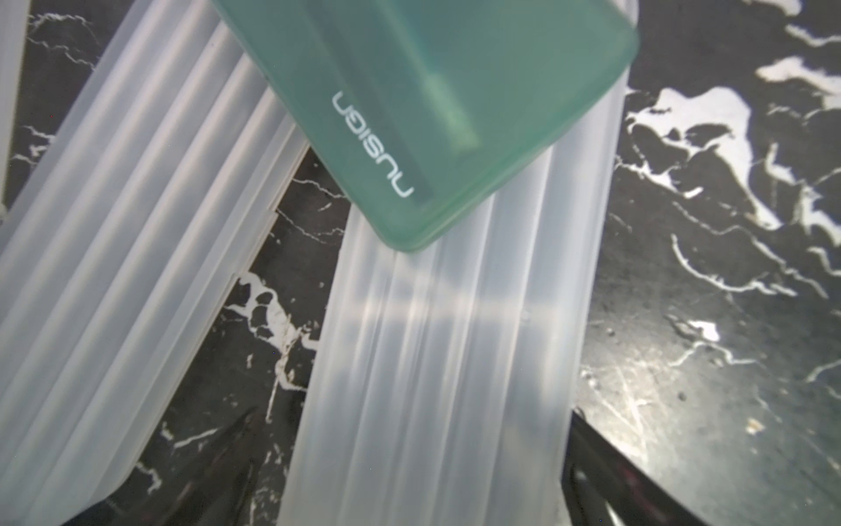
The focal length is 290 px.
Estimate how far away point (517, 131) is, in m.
0.07
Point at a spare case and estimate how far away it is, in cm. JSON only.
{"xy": [113, 227], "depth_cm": 10.2}
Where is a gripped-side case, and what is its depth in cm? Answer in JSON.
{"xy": [445, 364], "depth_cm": 9.7}
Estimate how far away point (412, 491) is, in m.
0.09
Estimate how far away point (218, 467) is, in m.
0.07
